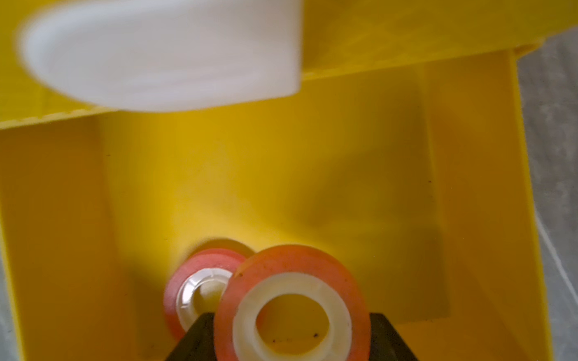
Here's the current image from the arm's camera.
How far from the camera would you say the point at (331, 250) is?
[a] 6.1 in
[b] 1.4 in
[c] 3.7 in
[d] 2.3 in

[a]

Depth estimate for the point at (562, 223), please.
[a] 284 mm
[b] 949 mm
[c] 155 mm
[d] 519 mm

[c]

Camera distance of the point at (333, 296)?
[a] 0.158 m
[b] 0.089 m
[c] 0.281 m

[b]

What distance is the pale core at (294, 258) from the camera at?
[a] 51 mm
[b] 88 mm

[b]

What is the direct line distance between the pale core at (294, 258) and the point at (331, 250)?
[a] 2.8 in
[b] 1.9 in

[a]

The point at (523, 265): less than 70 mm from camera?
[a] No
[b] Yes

[a]

